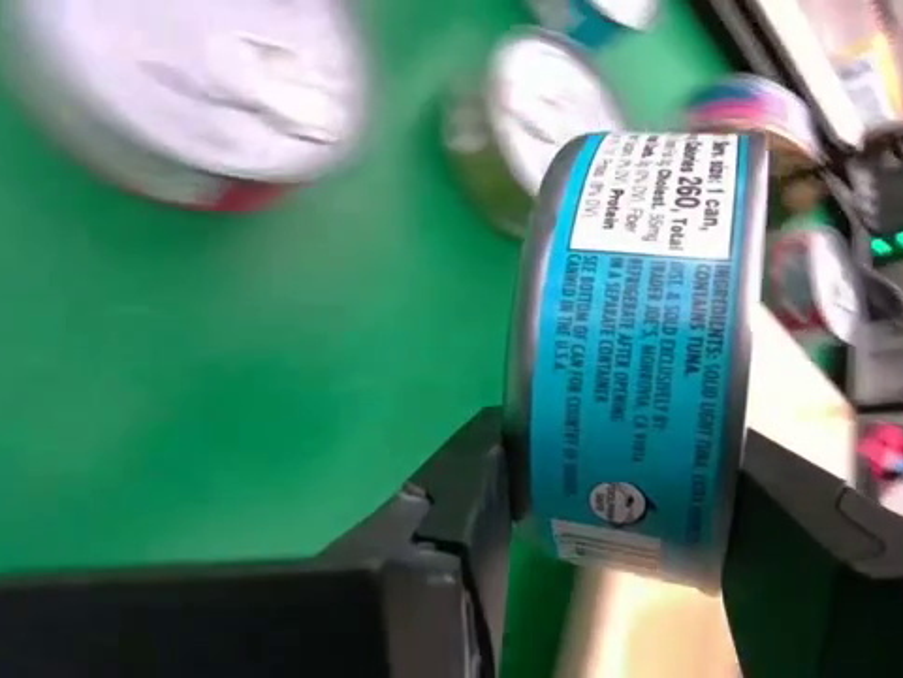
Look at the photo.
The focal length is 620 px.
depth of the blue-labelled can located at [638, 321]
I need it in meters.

The camera is 0.084m from the blue-labelled can located at [638, 321].

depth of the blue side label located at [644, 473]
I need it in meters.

The camera is 0.087m from the blue side label located at [644, 473].

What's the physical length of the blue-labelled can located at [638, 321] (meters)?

I'd put the blue-labelled can located at [638, 321] at 0.072m.

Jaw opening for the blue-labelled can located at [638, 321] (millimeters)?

That'd be about 33mm.

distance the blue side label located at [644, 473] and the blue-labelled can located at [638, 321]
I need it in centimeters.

Best guess: 2.2cm.

